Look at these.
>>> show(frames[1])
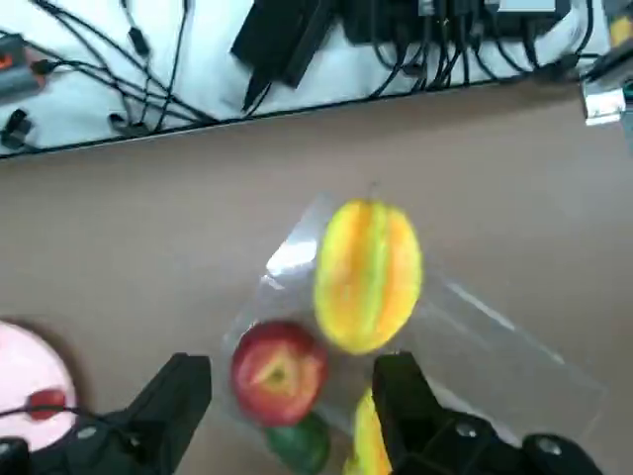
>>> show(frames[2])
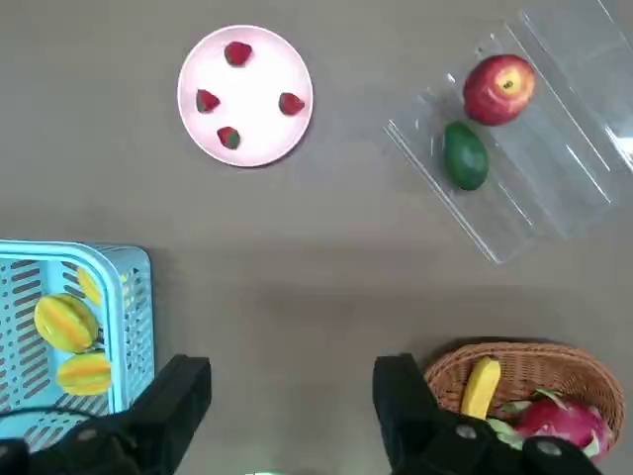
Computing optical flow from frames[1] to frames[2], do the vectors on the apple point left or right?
Right
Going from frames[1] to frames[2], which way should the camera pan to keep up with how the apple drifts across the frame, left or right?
Right
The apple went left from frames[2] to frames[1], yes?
Yes
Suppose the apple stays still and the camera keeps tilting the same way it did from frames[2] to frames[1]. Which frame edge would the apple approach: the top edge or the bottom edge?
The bottom edge
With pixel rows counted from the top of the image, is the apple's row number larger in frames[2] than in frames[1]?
No
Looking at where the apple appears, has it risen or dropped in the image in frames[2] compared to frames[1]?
Risen
